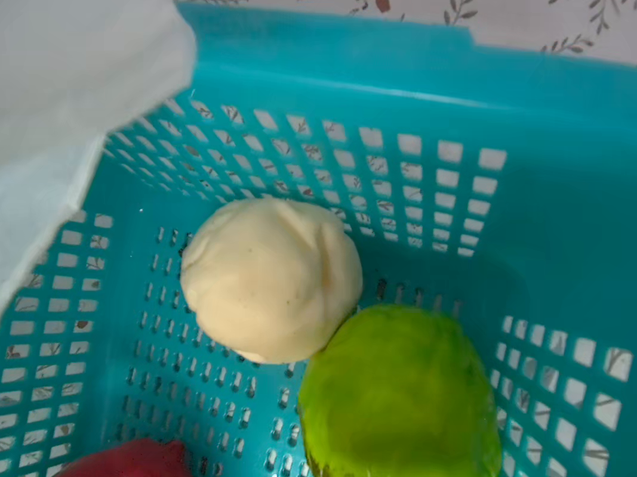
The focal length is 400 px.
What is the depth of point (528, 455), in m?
0.125
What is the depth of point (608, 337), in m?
0.094
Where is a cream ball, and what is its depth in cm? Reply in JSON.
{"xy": [271, 276], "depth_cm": 13.5}
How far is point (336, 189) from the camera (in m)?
0.142
